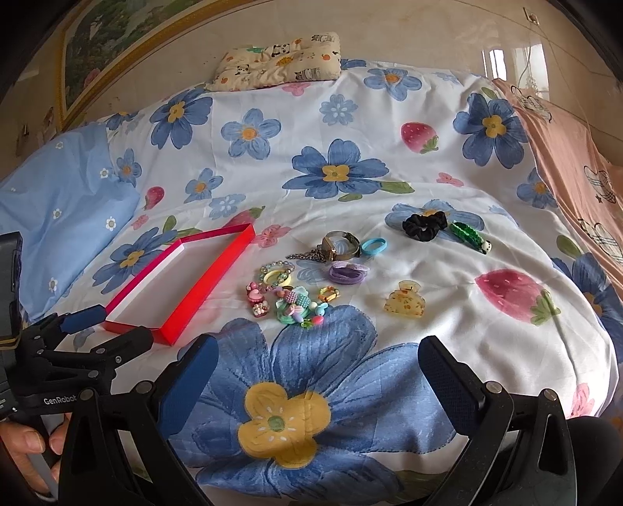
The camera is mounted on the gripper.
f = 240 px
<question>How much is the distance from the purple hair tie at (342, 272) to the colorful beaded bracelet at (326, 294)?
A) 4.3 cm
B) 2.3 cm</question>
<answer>A)</answer>
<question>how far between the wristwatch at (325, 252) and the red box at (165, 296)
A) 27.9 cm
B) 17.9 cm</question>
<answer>A)</answer>
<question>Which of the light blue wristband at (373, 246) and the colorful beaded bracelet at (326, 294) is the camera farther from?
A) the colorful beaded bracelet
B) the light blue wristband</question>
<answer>B)</answer>
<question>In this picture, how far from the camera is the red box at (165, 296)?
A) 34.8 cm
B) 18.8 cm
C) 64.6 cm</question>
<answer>A)</answer>
